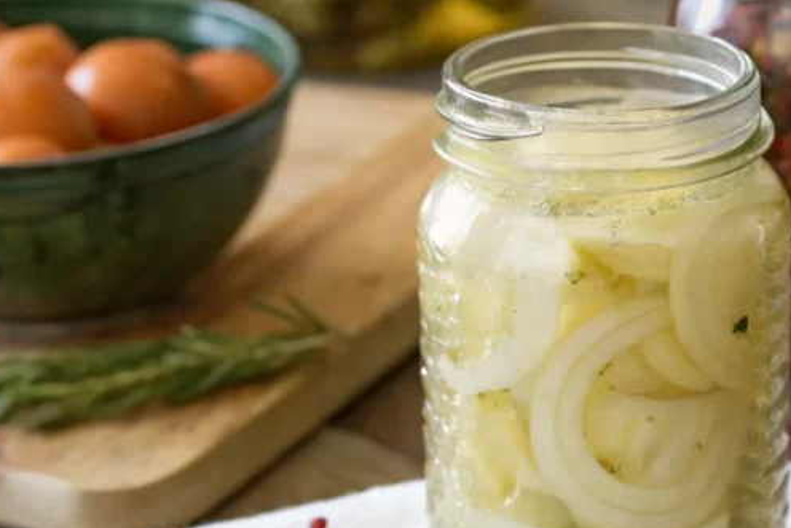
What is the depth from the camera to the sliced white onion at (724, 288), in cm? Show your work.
Opposite edges: (742, 208), (720, 387)
Real span across the line of sight ≈ 4.1 cm
Span in pixels = √((742 - 720)² + (387 - 208)²) = 180 px
Focal length ≈ 3790 px
Depth = focal length × real span / span in pixels = 3790 × 4.1 / 180 = 86.3 cm
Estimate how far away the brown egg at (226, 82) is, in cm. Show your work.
Opposite edges: (188, 74), (278, 74)
Real span across the line of sight ≈ 2.6 cm
Span in pixels = 278 - 188 = 90 px
Depth = focal length × real span / span in pixels = 3790 × 2.6 / 90 = 109.5 cm
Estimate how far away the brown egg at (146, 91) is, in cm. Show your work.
Opposite edges: (107, 40), (158, 137)
Real span across the line of sight ≈ 3.1 cm
Span in pixels = √((158 - 107)² + (137 - 40)²) = 110 px
Depth = focal length × real span / span in pixels = 3790 × 3.1 / 110 = 106.8 cm
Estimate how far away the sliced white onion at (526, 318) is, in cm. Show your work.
Opposite edges: (562, 240), (471, 395)
Real span across the line of sight ≈ 4.1 cm
Span in pixels = √((562 - 471)² + (395 - 240)²) = 180 px
Depth = focal length × real span / span in pixels = 3790 × 4.1 / 180 = 86.3 cm
